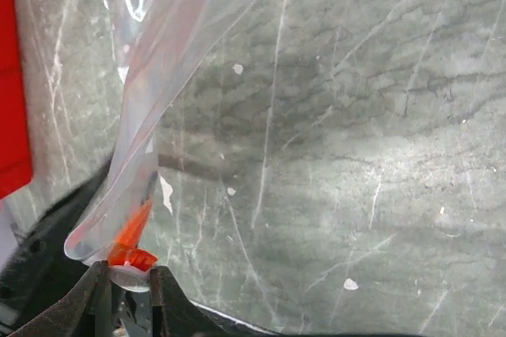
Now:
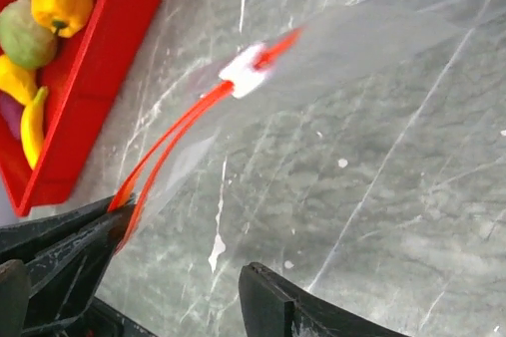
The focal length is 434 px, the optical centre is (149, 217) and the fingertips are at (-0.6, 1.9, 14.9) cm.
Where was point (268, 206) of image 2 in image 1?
[191, 136]
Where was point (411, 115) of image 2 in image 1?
out of view
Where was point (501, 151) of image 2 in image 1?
[388, 3]
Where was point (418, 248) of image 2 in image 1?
[341, 143]
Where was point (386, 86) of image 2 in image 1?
out of view
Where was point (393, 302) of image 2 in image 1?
[337, 206]
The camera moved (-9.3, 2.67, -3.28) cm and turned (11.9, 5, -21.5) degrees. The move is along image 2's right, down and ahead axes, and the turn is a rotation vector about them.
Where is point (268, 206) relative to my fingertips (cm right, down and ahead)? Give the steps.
Match in image 1: (191, 136)
Lens distortion: small
With the camera's turn undone = (191, 136) rotated by (-11.9, -5, 21.5) degrees = (163, 239)
Parallax in x = 163 - 268 = -105 px
Pixels from centre = 163 - 149 = 14 px
Depth = (focal length * move right - pixels from centre * move ahead) / parallax = (434 * (-9.3) - 14 * (-3.28)) / (-105) = (-4036.2 - (-45.92)) / (-105) = -3990.28 / (-105) = 38.0 cm
Right of the camera = (x - centre x) * depth / focal length = (268 - 149) * 38.0 / 434 = 10.4 cm
Down from the camera = (y - centre y) * depth / focal length = (206 - 217) * 38.0 / 434 = -1.0 cm
Offset = (right, down, depth) - fingertips = (10.4, -1.0, 38.0) - (-0.6, 1.9, 14.9) = (11.0, -2.9, 23.1) cm
Is that point where the fingertips would close? no
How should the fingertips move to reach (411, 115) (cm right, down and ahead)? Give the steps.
Match in image 1: out of view, so can't triangulate
Estimated depth ~ 28.5 cm
Right of the camera ~ 17.4 cm
Down from the camera ~ -6.8 cm
Offset = (right, down, depth) - fingertips = (17.4, -6.8, 28.5) - (-0.6, 1.9, 14.9) = (18.0, -8.7, 13.6) cm
Is that point where the fingertips would close? no
